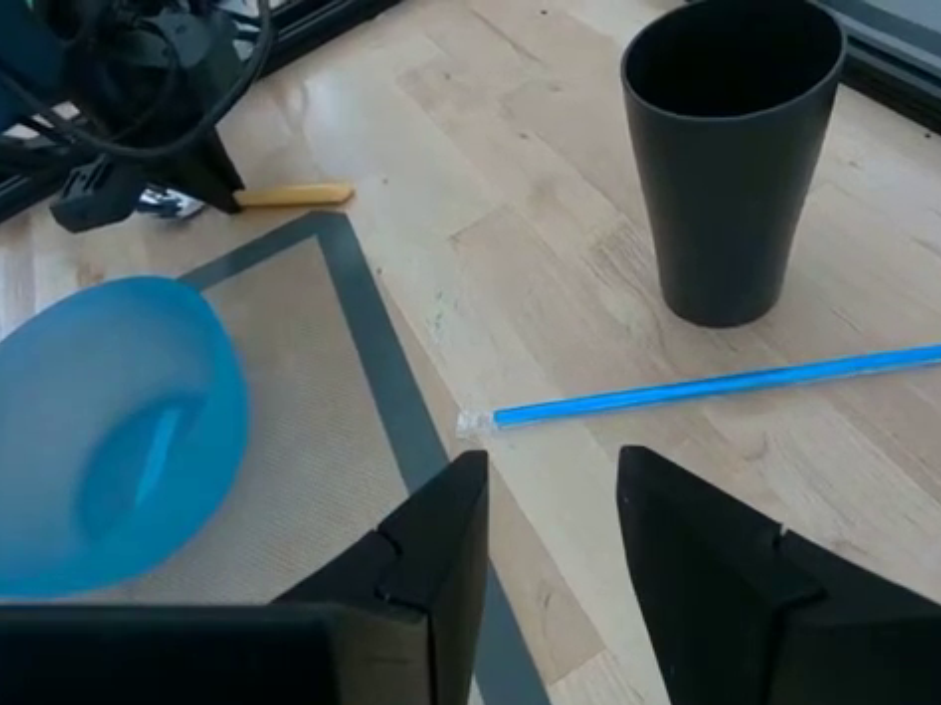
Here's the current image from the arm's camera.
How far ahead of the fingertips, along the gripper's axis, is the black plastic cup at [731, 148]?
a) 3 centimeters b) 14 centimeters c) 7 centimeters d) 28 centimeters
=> b) 14 centimeters
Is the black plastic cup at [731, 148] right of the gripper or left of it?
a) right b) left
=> a) right
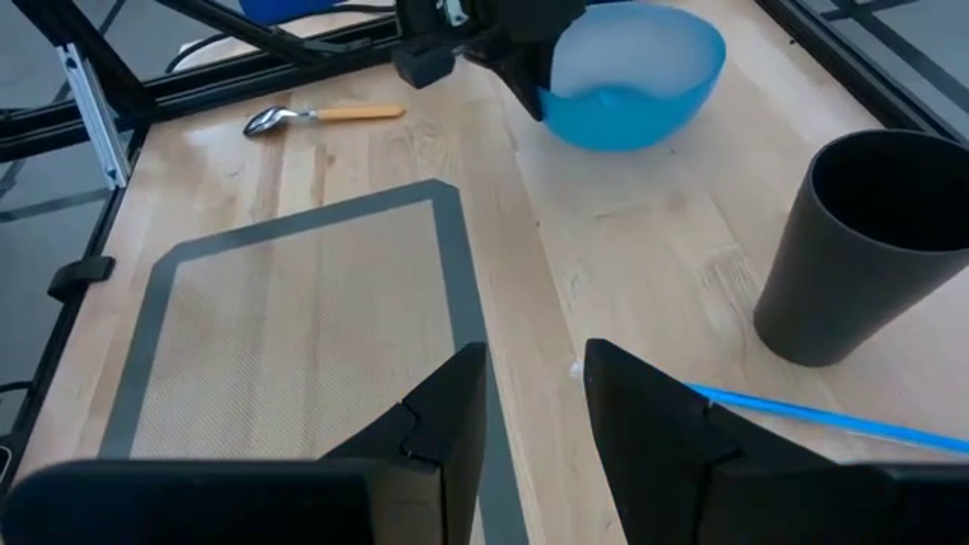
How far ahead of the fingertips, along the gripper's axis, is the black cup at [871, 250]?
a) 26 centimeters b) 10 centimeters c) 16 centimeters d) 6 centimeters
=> b) 10 centimeters
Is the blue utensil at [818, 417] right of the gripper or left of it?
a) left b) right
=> b) right
